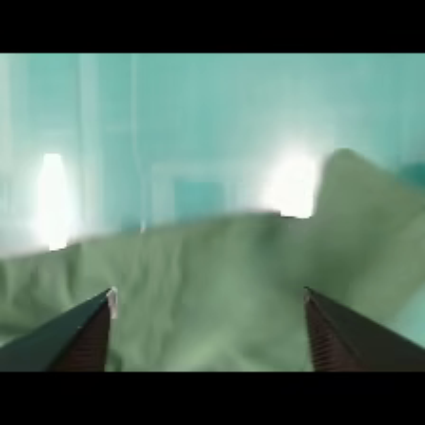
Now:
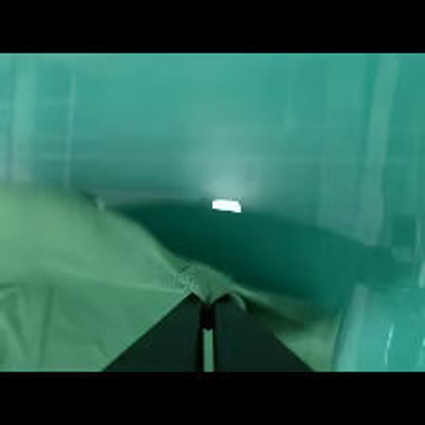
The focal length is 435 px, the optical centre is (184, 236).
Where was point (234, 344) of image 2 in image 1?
on the gripper
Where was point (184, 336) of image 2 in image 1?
on the gripper
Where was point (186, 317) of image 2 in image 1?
on the gripper
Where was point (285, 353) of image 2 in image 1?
on the gripper
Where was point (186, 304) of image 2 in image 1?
on the gripper
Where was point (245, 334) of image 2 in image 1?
on the gripper
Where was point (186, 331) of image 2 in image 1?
on the gripper
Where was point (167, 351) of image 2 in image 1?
on the gripper
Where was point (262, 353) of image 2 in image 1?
on the gripper
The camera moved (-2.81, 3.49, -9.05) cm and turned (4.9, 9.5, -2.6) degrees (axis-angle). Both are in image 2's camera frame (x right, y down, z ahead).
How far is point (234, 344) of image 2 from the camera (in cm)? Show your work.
Same point in image 1: it moves with the camera, so can't triangulate
Depth ≈ 12.1 cm
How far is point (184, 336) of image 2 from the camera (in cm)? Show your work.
Same point in image 1: it moves with the camera, so can't triangulate
Depth ≈ 12.4 cm
